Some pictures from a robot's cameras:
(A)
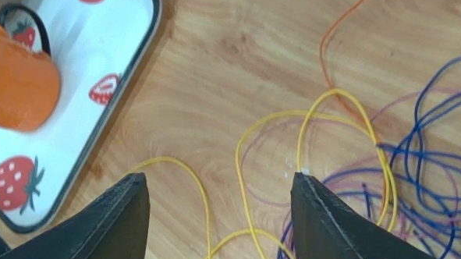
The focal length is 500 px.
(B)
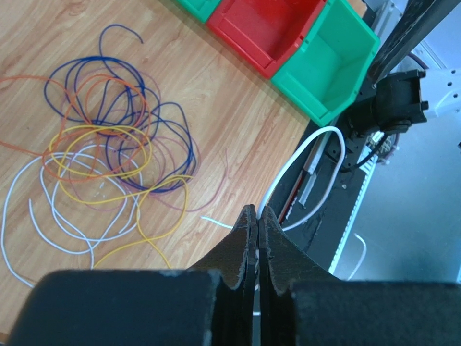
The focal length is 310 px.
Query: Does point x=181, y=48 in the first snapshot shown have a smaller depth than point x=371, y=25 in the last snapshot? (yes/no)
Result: yes
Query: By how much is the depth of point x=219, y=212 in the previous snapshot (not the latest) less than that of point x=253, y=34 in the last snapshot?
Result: 12.5 cm
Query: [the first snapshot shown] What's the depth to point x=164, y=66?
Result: about 45.3 cm
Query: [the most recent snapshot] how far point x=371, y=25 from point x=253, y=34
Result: about 32.8 cm
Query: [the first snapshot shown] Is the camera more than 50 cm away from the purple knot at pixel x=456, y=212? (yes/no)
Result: no
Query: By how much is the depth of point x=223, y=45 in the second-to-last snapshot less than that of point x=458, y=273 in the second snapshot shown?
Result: 22.0 cm
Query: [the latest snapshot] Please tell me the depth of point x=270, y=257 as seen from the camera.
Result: about 8.5 cm
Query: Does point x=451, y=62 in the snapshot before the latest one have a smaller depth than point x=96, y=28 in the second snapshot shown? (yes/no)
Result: yes
